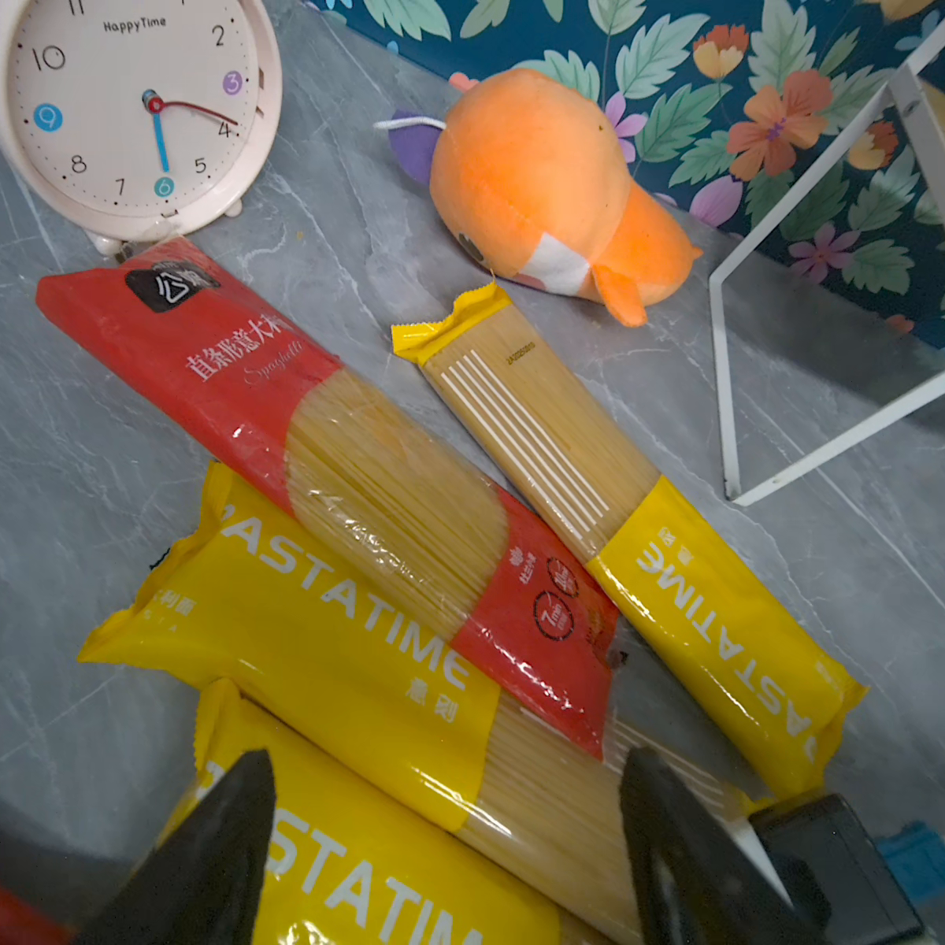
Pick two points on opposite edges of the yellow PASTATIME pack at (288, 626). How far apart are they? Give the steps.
Actual size ≈ 14.1 cm
Opposite edges: (159, 566), (493, 721)
Apparent size = √((493 − 159)² + (721 − 566)²) = 368 px
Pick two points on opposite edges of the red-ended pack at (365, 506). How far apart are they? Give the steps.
Actual size ≈ 27.9 cm
Opposite edges: (73, 274), (607, 698)
Apparent size = √((607 − 73)² + (698 − 274)²) = 682 px
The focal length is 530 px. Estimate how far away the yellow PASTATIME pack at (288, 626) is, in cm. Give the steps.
Distance from the camera = focal length × actual size / apparent size = 530 × 14.1 / 368 = 20.3 cm
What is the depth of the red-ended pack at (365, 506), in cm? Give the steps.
Distance from the camera = focal length × actual size / apparent size = 530 × 27.9 / 682 = 21.7 cm
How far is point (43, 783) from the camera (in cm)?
18.0
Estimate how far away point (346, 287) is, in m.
0.312
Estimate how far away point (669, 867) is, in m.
0.076
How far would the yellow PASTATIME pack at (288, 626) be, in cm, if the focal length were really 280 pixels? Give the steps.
Distance from the camera = focal length × actual size / apparent size = 280 × 14.1 / 368 = 10.7 cm
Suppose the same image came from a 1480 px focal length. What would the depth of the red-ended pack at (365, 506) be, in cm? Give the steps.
Distance from the camera = focal length × actual size / apparent size = 1480 × 27.9 / 682 = 60.5 cm
